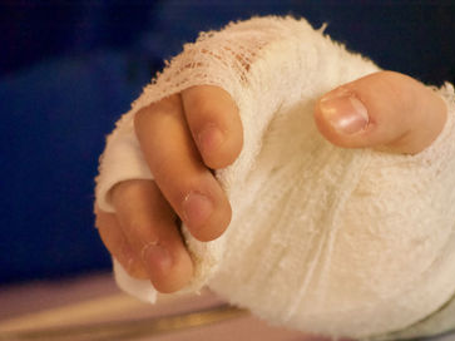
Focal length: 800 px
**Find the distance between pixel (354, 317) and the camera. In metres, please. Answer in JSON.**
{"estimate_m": 0.255}

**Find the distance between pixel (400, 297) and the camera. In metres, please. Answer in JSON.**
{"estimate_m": 0.253}

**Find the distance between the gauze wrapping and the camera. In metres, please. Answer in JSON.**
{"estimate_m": 0.229}

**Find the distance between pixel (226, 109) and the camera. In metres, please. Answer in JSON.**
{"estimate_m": 0.190}

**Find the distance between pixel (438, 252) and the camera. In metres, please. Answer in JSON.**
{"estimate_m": 0.248}

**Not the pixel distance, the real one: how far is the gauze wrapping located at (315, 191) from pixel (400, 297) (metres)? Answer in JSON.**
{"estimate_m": 0.049}

